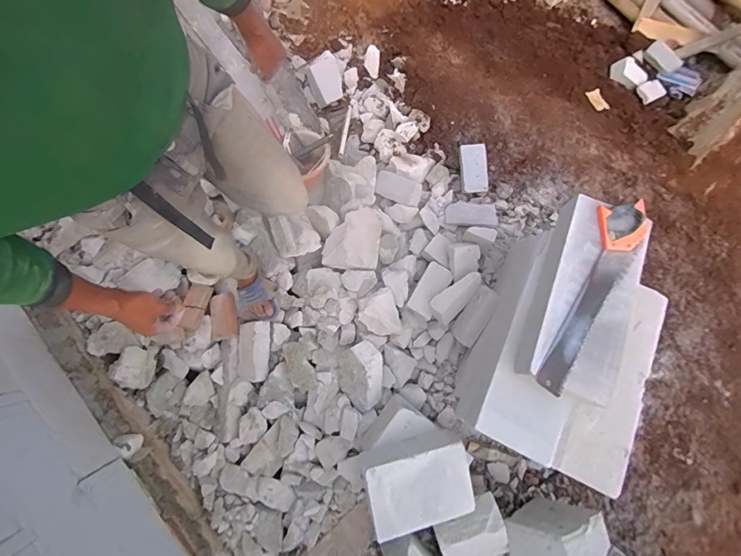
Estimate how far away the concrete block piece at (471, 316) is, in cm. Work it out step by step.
Edges: (492, 289), (457, 342)
Actual span ≈ 21.6 cm
Span in the image = √((492 - 457)² + (342 - 289)²) = 64 px
Focal length ≈ 380 px
Depth = focal length · actual span / span in the image = 380 · 21.6 / 64 = 128.2 cm
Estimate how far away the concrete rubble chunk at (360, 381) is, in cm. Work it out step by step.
Edges: (358, 342), (365, 412)
Actual span ≈ 23.7 cm
Span in the image = √((365 - 358)² + (412 - 342)²) = 70 px
Depth = focal length · actual span / span in the image = 380 · 23.7 / 70 = 128.7 cm
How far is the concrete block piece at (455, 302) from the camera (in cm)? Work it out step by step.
Edges: (433, 317), (480, 274)
Actual span ≈ 22.1 cm
Span in the image = √((480 - 433)² + (317 - 274)²) = 64 px
Depth = focal length · actual span / span in the image = 380 · 22.1 / 64 = 131.2 cm
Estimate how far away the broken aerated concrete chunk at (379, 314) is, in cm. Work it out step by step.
Edges: (382, 287), (382, 336)
Actual span ≈ 17.3 cm
Span in the image = 336 - 287 = 49 px
Depth = focal length · actual span / span in the image = 380 · 17.3 / 49 = 134.2 cm
